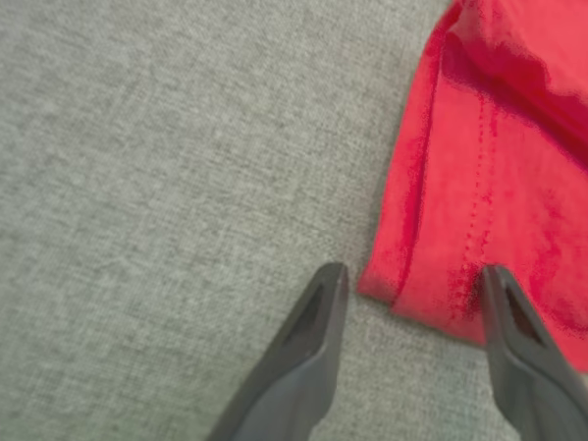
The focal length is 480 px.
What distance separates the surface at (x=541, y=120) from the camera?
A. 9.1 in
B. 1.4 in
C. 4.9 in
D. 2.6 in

C.

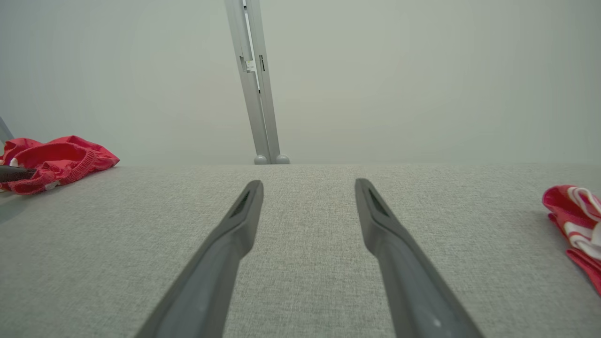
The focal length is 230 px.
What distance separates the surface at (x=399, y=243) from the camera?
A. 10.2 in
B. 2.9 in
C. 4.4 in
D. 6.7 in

B.

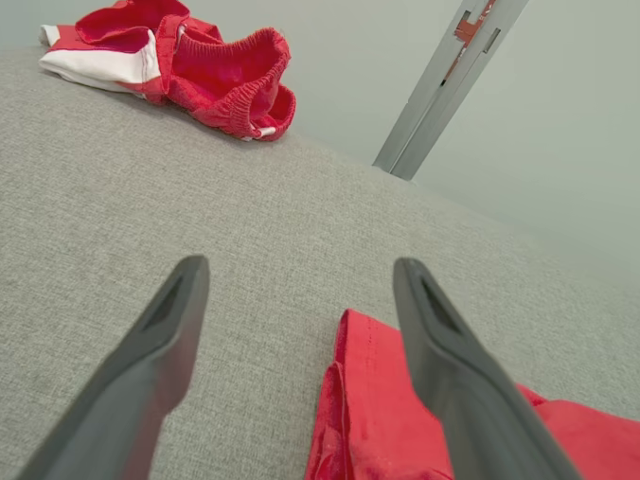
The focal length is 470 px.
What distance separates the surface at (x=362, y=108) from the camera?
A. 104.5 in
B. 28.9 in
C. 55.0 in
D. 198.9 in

B.

